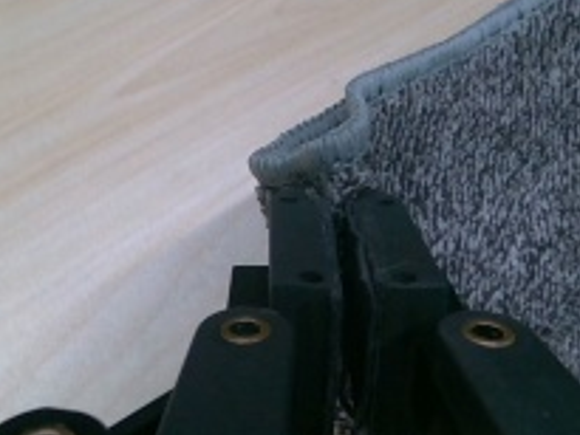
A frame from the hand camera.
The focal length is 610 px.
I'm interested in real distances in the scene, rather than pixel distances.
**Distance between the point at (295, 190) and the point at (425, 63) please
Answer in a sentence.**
My estimate is 1.5 in.

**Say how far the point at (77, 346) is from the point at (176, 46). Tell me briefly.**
roughly 4.7 in

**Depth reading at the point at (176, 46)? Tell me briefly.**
Roughly 9.1 in from the viewpoint.

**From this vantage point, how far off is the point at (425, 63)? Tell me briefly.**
Approximately 4.7 in.

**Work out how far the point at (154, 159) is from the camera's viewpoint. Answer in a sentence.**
It's roughly 8.0 in from the lens.

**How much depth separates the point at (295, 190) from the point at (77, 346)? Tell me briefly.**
2.3 in, approximately.

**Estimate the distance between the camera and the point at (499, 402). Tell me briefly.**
Around 2.4 in.

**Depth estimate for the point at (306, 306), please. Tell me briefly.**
Depth: 3.1 in.

